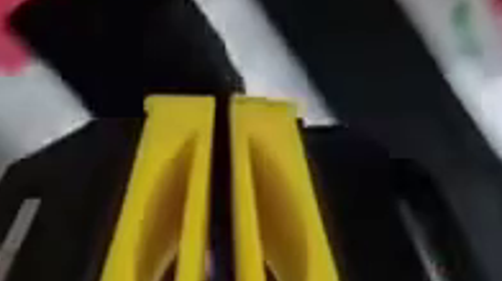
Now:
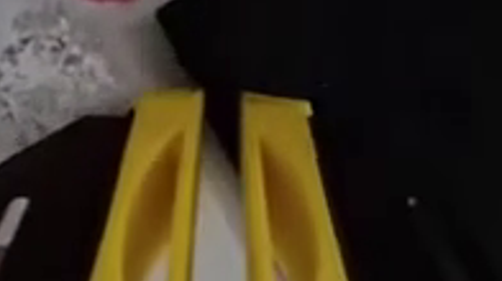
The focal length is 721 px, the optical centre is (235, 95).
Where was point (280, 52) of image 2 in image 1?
out of view
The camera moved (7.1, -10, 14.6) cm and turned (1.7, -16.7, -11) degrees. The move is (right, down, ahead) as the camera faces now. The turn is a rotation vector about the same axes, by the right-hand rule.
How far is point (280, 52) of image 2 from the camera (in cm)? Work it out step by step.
Same point in image 1: out of view, so can't triangulate
Depth by eye ≈ 16.7 cm
